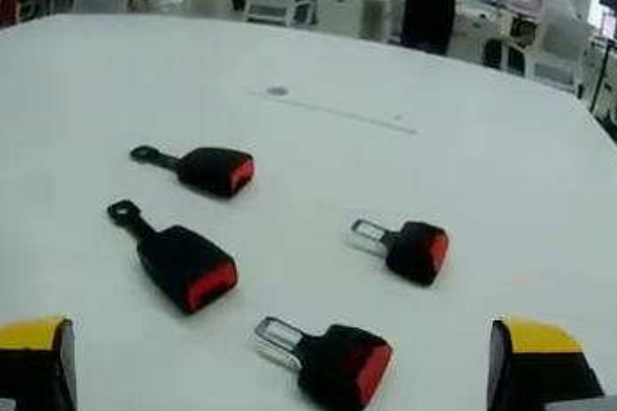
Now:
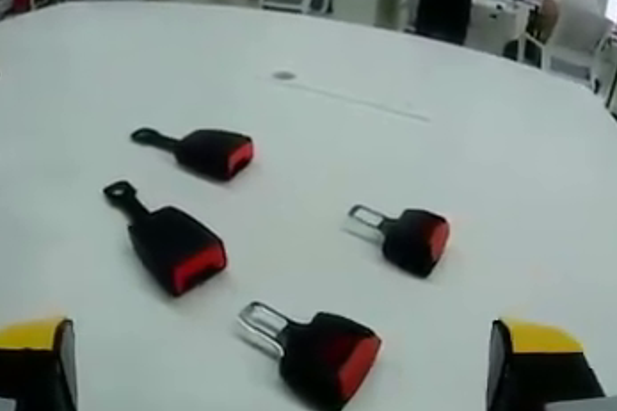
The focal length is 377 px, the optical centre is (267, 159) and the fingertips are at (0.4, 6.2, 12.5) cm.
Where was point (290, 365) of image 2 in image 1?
[308, 376]
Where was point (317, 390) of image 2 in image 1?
[334, 399]
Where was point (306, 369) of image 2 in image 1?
[324, 379]
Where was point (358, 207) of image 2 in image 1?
[360, 221]
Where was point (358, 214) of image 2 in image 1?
[360, 228]
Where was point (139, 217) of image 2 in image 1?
[146, 237]
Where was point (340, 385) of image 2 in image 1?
[358, 393]
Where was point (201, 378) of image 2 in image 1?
[221, 391]
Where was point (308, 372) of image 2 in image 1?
[326, 382]
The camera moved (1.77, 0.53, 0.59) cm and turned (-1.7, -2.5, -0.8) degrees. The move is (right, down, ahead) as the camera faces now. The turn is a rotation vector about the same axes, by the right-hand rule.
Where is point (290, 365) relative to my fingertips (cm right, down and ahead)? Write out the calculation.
In image 1: (308, 376)
Lens distortion: too large to triangulate
Depth by eye ≈ 19.3 cm
Right of the camera ≈ 1.3 cm
Down from the camera ≈ 11.8 cm
From the fingertips = (right, down, depth) - fingertips = (1.3, 11.8, 19.3) - (0.4, 6.2, 12.5) = (0.9, 5.6, 6.8) cm
Between the fingers? no
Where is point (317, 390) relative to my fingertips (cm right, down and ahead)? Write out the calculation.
In image 1: (334, 399)
Lens distortion: too large to triangulate
Depth by eye ≈ 18.1 cm
Right of the camera ≈ 2.8 cm
Down from the camera ≈ 12.9 cm
From the fingertips = (right, down, depth) - fingertips = (2.8, 12.9, 18.1) - (0.4, 6.2, 12.5) = (2.4, 6.7, 5.6) cm
Between the fingers? no
